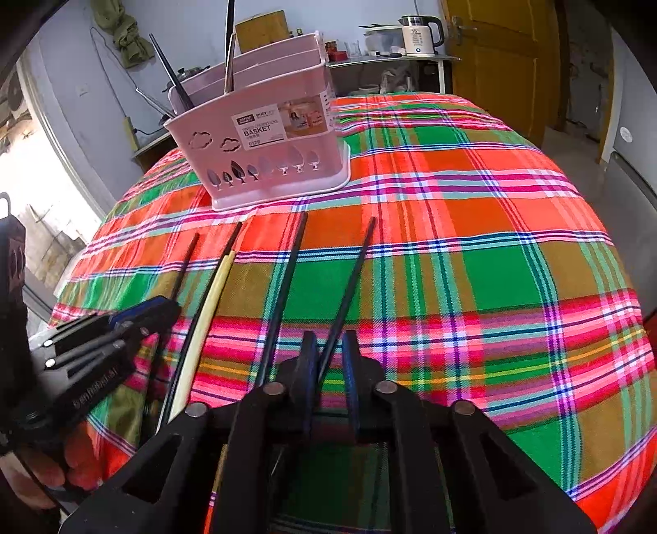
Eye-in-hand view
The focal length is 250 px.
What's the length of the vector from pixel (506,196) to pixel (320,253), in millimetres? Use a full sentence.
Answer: A string stretched from pixel (506,196) to pixel (320,253) would measure 155 millimetres.
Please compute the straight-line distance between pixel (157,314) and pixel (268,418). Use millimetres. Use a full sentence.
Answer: The distance from pixel (157,314) to pixel (268,418) is 128 millimetres.
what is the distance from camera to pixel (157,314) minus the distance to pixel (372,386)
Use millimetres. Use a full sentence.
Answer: The additional distance from the camera to pixel (157,314), beyond pixel (372,386), is 65 millimetres.
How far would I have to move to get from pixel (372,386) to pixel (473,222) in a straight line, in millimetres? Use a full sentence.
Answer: The 3D distance between pixel (372,386) and pixel (473,222) comes to 134 millimetres.
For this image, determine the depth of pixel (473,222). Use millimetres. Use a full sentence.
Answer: The distance from the camera to pixel (473,222) is 151 millimetres.
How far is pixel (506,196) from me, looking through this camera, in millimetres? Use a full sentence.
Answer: From the look of it, pixel (506,196) is 157 millimetres from the camera.
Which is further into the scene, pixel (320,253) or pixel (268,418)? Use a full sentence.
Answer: As for pixel (320,253) and pixel (268,418), the farther away is pixel (320,253).
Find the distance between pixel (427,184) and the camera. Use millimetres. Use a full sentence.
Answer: The distance between the camera and pixel (427,184) comes out to 187 millimetres.
